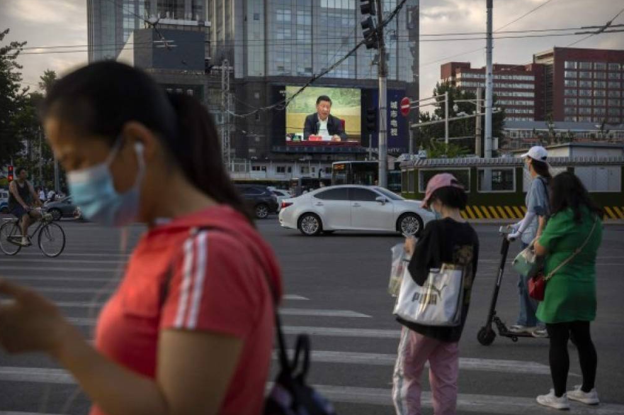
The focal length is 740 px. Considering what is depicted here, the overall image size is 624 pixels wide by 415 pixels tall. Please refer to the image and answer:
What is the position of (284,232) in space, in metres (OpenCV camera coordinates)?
(-0.85, 0.79, 22.69)

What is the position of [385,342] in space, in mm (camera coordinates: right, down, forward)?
(710, 1313, 7162)

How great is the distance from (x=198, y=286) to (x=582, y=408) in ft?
15.1

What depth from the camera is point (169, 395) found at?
4.47 feet

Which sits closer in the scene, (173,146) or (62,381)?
(173,146)

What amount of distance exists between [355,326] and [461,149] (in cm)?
5743

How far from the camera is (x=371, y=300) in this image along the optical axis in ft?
32.1

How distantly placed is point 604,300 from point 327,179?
66.8 meters

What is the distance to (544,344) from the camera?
289 inches

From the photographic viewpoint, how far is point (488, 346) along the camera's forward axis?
713 centimetres

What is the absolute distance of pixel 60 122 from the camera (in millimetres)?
1496

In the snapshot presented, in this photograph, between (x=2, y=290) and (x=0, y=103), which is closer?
(x=2, y=290)

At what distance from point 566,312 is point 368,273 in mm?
7562

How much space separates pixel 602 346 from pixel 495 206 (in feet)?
76.5

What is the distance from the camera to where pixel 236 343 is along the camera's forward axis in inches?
54.9

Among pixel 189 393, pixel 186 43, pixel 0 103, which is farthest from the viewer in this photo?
pixel 186 43

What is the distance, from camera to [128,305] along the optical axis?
1493 millimetres

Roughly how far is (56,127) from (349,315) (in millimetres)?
7225

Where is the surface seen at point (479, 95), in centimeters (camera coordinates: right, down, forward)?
(994, -663, 4371)

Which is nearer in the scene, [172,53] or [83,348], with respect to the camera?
[83,348]

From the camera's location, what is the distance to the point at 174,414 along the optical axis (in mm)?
1358

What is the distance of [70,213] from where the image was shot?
113 feet

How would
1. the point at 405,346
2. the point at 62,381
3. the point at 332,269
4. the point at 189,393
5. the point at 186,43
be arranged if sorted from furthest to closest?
the point at 186,43, the point at 332,269, the point at 62,381, the point at 405,346, the point at 189,393
